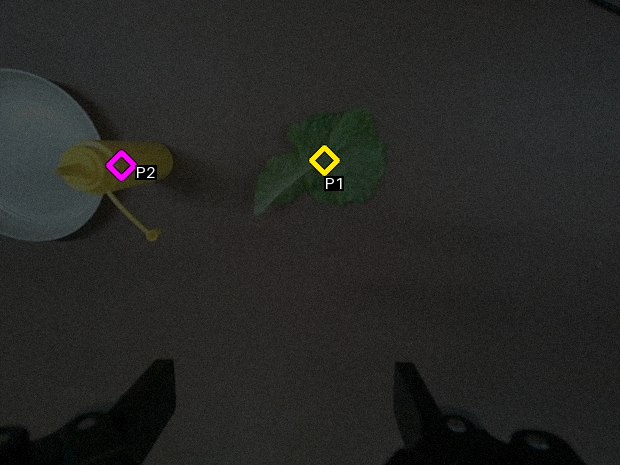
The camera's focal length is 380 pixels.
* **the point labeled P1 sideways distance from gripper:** 1.1 inches to the right.
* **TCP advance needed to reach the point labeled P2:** 7.3 inches.
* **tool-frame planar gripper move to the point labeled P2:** 6.3 inches to the left and 4.0 inches up.
